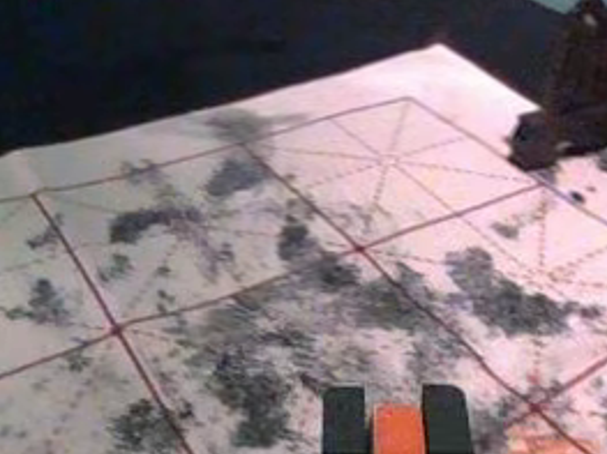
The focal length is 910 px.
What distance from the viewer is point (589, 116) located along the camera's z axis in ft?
1.33

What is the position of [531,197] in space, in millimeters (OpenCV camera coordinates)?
(99, -13, 390)

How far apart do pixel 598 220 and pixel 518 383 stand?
108 mm

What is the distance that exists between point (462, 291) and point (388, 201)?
6.6 centimetres

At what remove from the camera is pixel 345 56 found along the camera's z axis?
513 mm

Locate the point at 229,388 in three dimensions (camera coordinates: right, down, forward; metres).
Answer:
(-0.023, 0.050, 0.297)

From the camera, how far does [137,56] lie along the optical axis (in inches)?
20.12

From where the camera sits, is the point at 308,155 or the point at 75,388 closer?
the point at 75,388

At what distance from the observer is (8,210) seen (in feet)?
1.24

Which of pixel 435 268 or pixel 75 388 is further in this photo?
pixel 435 268

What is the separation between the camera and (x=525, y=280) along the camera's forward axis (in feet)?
1.12

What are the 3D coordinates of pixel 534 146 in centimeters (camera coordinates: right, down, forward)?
(10.4, -3.6, 40.1)

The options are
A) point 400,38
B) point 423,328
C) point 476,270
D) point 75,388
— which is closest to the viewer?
point 75,388

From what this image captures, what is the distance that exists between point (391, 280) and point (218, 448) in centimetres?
9.8

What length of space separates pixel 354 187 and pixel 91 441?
16.4cm

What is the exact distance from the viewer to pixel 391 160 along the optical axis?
16.34 inches

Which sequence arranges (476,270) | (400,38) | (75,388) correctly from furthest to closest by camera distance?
(400,38) > (476,270) > (75,388)

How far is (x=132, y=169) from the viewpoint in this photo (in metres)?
0.41

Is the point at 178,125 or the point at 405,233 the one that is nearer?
the point at 405,233

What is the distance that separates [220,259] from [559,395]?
0.443 feet

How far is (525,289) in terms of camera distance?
1.104 feet

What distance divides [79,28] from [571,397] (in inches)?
14.94

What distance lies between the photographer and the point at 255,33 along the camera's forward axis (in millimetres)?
543
